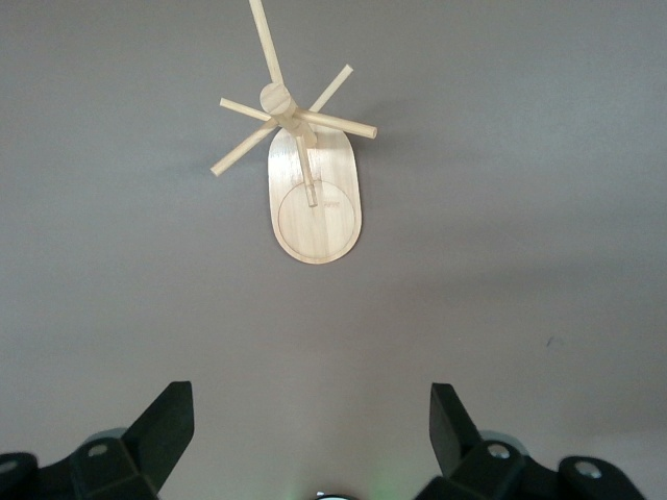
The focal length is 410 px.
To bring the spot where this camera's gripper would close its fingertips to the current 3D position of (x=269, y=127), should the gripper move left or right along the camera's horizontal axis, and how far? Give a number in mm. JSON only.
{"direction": "left", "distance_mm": 52}

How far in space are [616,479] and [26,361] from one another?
0.838 metres

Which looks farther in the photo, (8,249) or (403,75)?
(8,249)

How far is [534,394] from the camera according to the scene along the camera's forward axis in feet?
2.173

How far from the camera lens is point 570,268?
628 mm

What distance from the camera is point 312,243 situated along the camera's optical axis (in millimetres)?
624

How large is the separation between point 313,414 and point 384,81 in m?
0.541

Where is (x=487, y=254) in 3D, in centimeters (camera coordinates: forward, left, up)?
(62.8, -23.4, 0.0)

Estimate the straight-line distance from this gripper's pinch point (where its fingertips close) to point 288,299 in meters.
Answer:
0.489

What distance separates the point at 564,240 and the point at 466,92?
0.893ft

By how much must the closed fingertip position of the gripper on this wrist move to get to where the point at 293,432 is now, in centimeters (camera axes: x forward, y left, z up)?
(52.0, 6.4, -24.1)

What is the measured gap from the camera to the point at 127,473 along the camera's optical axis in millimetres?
91

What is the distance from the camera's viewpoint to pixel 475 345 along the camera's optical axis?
0.652 m

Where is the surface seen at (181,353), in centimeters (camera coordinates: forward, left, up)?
(66.8, 25.7, -16.5)

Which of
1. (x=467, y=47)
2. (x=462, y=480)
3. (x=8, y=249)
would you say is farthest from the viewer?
(x=8, y=249)

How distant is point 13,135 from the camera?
0.618 metres

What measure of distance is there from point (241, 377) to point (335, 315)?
0.627 ft

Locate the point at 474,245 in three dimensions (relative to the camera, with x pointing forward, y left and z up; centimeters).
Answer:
(62.6, -21.4, 1.4)

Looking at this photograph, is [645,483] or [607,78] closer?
[607,78]

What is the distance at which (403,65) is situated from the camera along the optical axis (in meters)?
0.588

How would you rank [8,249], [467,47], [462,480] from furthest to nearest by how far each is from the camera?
[8,249]
[467,47]
[462,480]

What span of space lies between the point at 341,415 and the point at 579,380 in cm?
39.7

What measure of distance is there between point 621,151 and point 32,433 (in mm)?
1068

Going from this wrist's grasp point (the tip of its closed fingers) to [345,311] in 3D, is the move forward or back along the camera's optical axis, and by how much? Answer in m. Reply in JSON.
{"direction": "forward", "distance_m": 0.484}

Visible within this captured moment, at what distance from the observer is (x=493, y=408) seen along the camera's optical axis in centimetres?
66.8

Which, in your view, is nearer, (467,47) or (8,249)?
(467,47)

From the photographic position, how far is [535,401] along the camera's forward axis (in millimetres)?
664
